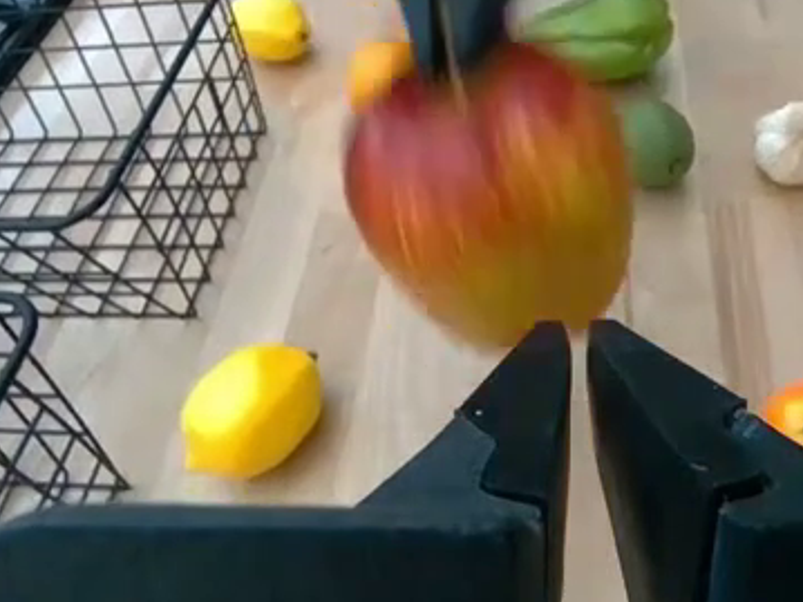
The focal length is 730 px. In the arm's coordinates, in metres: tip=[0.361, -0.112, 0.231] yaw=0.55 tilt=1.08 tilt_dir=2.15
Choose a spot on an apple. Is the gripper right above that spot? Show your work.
Apple: pixel (448, 61)
Going straight down, the gripper lands: below the image
Offset right in the image ≈ -0.024 m
Offset up in the image ≈ 0.087 m
Image right, in the arm's axes = (cos(yaw), sin(yaw)) = (cos(0.55), sin(0.55)) = (0.853, 0.523)
Image up, in the arm's axes = (-sin(yaw), cos(yaw)) = (-0.523, 0.853)
Move = offset right * image right + offset up * image up = -0.024 * (0.853, 0.523) + 0.087 * (-0.523, 0.853) = (-0.066, 0.062) m
Goal = tip + move = (0.361, -0.112) + (-0.066, 0.062) = (0.295, -0.050) m
Length of the move = sqrt((-0.066)^2 + 0.062^2) = 0.091 m
Lined up (within 0.02 m)? 0.091 >= 0.02, so no
